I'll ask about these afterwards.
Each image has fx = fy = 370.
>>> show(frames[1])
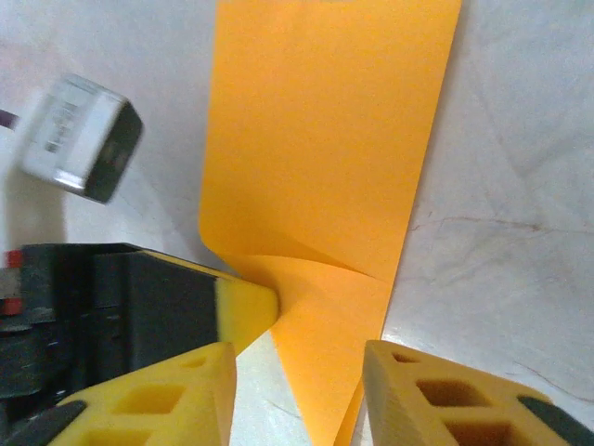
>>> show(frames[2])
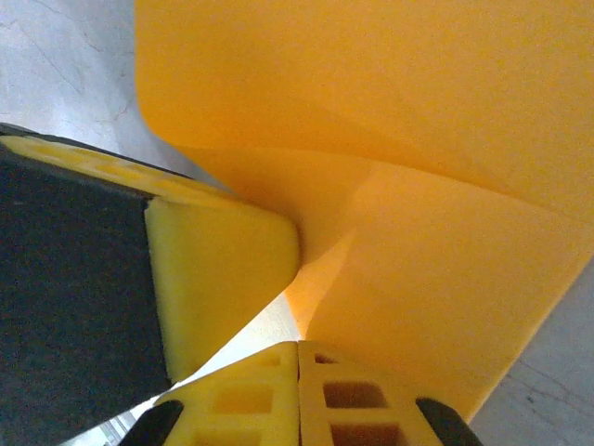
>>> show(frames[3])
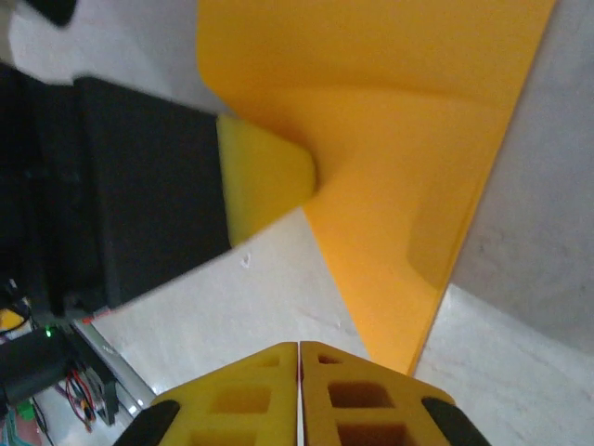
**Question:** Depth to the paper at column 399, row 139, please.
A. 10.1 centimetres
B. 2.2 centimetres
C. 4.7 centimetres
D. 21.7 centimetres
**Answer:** A

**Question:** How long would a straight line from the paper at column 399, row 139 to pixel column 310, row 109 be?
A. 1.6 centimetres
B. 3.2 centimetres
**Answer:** B

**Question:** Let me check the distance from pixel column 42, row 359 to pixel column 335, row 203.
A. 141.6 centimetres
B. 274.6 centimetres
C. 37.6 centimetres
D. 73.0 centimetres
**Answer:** C

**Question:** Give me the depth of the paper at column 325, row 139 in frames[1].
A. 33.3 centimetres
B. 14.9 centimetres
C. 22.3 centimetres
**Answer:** B

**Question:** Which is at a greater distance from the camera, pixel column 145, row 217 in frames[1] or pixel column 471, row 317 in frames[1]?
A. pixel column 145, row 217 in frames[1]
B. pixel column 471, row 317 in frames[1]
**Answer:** A

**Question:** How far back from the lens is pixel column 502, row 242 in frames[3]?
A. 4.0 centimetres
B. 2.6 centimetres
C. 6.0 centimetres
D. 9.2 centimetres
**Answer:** D

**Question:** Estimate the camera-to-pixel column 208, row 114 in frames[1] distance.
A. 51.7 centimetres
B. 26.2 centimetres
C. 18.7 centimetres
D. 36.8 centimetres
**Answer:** C

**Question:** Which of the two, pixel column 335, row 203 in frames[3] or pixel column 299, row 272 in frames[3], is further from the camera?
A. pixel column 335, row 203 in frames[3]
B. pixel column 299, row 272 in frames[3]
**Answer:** B

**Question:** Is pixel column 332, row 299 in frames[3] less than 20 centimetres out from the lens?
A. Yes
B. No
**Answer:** A

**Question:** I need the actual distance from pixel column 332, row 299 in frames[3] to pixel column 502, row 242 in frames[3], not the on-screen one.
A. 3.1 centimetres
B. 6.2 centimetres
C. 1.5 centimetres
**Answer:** B

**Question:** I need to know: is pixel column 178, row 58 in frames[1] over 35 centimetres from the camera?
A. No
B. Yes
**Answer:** A

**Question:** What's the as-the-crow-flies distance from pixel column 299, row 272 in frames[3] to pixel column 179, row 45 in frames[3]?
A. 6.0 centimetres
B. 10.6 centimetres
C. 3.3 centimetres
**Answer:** B

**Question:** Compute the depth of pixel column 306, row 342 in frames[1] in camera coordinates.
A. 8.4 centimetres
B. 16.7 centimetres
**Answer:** B

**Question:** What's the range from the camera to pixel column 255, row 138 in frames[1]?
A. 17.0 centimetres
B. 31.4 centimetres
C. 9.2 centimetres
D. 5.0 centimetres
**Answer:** A

